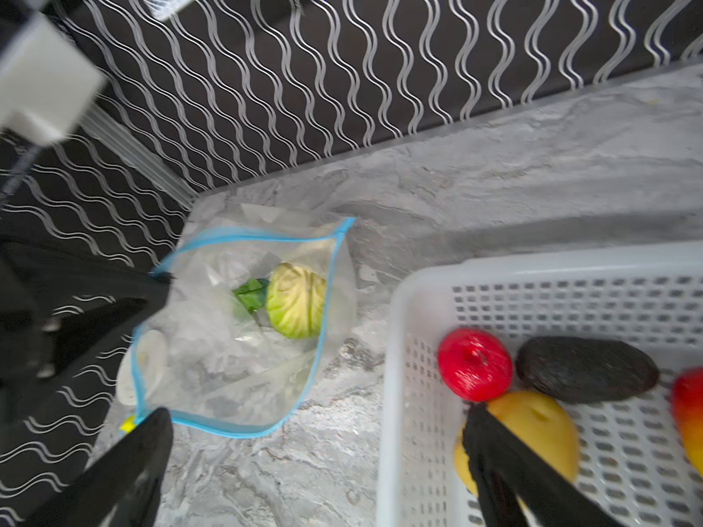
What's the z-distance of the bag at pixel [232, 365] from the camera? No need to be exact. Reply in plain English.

I'd estimate 431 mm.

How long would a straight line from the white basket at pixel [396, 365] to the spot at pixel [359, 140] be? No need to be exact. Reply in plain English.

They're about 427 mm apart.

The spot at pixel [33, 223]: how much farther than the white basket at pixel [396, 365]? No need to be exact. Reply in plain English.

Just about 205 mm.

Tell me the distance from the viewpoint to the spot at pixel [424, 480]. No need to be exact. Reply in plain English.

Roughly 242 mm from the viewpoint.

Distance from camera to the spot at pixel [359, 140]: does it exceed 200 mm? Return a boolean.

True

